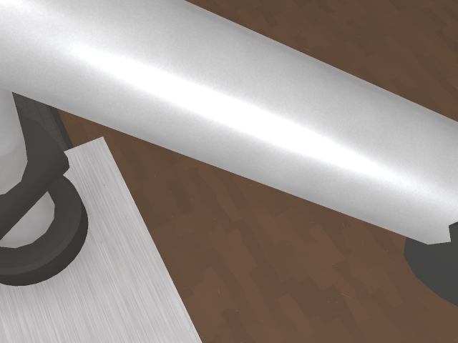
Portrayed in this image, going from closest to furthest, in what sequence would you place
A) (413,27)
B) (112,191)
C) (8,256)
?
(8,256), (112,191), (413,27)

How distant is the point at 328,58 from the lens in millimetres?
1643

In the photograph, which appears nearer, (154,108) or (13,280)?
(154,108)

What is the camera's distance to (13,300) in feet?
1.446

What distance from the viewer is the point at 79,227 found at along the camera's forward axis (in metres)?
0.446

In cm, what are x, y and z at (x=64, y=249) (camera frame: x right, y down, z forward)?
(-13.8, 6.5, 43.3)

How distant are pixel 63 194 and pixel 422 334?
100.3 cm

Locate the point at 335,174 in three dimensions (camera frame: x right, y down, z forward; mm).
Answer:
(45, 1, 216)

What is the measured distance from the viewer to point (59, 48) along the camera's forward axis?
18.5 centimetres

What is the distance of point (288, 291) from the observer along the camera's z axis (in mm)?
1234

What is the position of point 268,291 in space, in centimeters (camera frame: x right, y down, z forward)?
(9.4, 28.8, 123.4)

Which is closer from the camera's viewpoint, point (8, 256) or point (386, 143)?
point (386, 143)

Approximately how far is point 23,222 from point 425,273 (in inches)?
11.71

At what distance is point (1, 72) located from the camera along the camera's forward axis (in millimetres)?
191

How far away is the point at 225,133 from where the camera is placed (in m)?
0.205

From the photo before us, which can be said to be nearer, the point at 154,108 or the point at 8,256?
the point at 154,108

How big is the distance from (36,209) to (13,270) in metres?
0.056

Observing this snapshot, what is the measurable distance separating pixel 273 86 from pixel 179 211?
1.160m

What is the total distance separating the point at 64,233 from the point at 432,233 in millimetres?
308

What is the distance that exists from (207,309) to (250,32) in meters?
1.066

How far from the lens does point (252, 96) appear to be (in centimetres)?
20.1

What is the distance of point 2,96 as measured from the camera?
0.901ft

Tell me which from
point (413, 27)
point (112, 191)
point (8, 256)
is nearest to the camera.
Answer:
point (8, 256)
